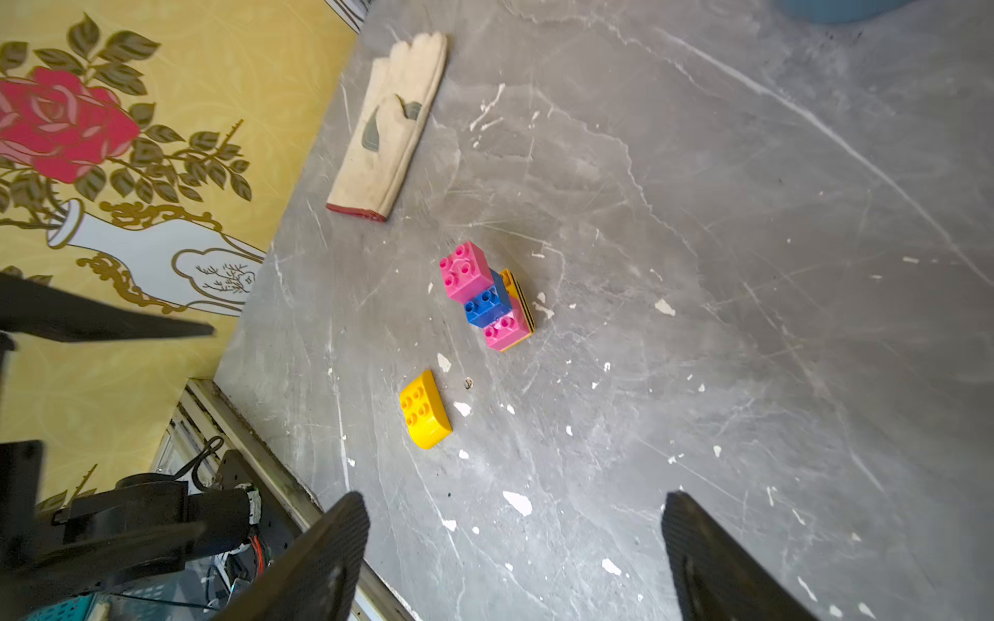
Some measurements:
**Compared to 70mm, is the yellow brick at [426, 419] wider?
Options: No | Yes**
No

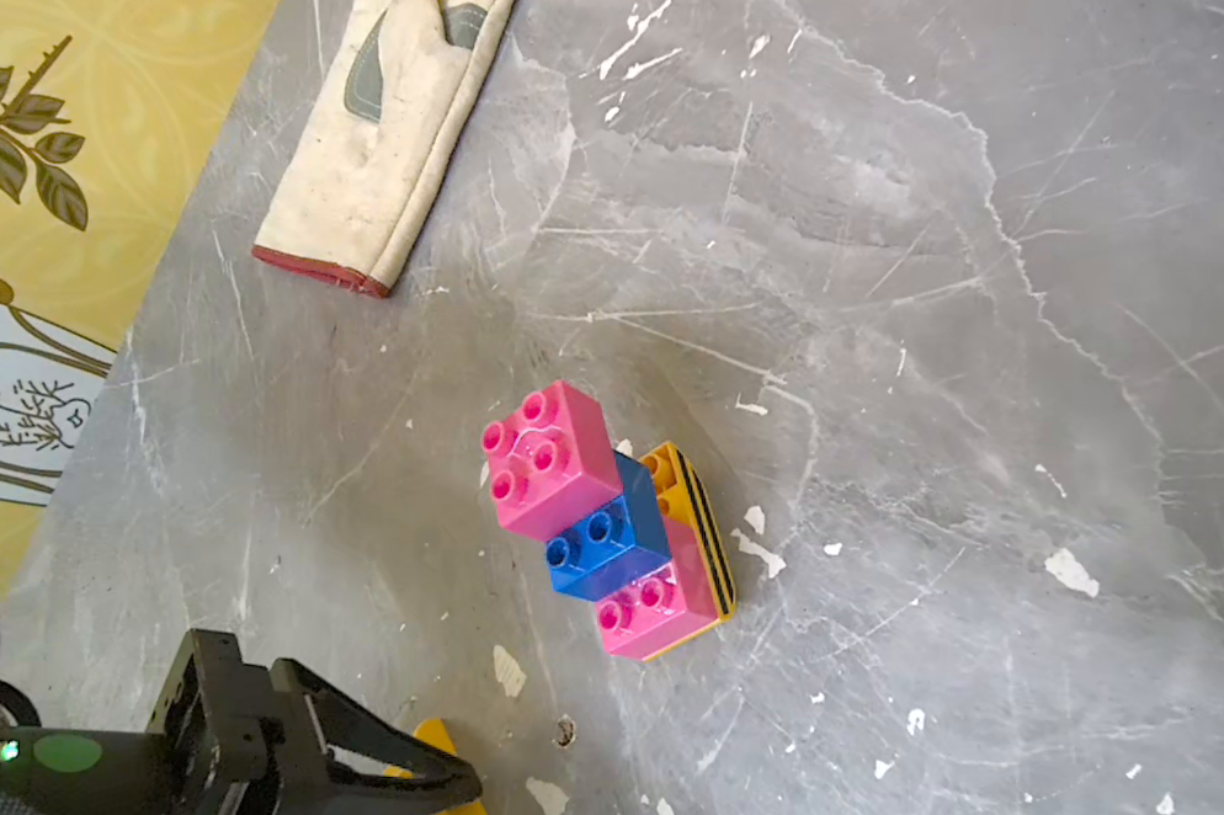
**Compared to 50mm, is the pink brick at [552, 451] wider?
Options: Yes | No**
No

